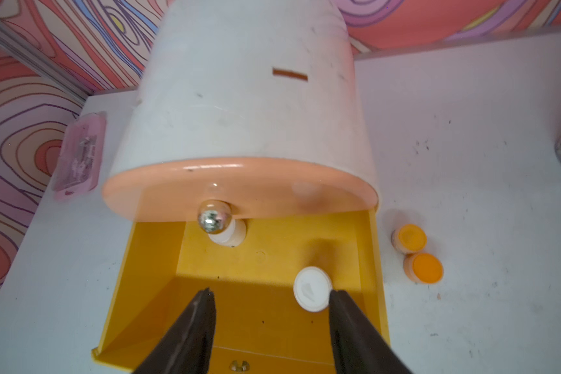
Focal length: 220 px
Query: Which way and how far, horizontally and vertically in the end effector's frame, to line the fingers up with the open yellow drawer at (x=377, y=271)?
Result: Right: 72 mm, then down: 37 mm
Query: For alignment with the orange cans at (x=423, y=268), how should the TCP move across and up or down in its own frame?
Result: Right: 174 mm, then down: 114 mm
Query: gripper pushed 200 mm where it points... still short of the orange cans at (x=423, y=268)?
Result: Nope
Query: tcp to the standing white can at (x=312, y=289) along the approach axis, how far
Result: 72 mm
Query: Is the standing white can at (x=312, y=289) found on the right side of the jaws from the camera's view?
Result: Yep
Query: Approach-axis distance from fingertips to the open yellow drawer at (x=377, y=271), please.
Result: 50 mm
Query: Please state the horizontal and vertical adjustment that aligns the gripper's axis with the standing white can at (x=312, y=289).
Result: Right: 33 mm, then down: 83 mm
